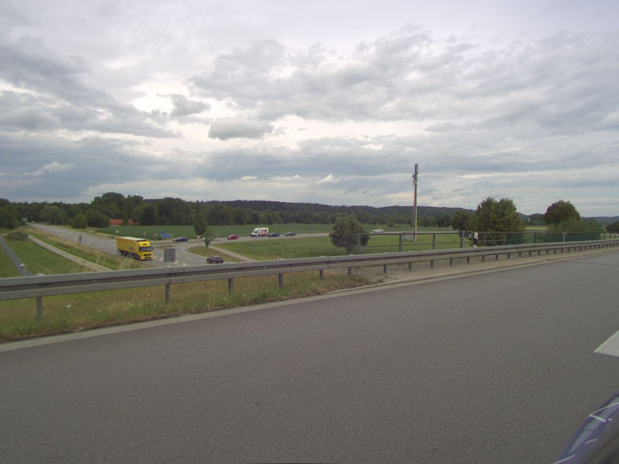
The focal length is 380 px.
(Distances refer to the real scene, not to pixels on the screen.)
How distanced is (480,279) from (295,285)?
237 inches

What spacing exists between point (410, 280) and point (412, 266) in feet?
5.76

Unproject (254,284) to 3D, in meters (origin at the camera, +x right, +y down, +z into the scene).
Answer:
(-1.36, 1.25, 9.40)

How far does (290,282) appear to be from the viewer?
938 cm

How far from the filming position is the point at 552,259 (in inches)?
740

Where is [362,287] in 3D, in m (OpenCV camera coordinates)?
(1.30, 1.31, 9.51)

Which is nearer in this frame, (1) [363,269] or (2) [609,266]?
(1) [363,269]

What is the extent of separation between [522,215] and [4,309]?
6787 cm

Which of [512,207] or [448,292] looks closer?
[448,292]

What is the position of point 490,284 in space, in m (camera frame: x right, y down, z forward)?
(4.83, 1.36, 10.49)

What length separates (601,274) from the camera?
13.1 metres

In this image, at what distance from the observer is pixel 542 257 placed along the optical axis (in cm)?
1879

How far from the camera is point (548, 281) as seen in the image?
11.3 metres

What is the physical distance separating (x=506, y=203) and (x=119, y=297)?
64423 mm

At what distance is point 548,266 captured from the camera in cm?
1561

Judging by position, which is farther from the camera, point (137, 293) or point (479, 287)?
point (479, 287)

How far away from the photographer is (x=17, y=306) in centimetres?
750

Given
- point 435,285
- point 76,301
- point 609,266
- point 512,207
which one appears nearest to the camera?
point 76,301

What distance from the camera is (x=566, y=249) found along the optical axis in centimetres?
2327

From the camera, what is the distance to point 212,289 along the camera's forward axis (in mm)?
8881

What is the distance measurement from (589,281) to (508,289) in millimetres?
3552

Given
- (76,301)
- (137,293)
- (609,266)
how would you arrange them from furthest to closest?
(609,266), (137,293), (76,301)

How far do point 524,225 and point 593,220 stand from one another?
69.2 feet
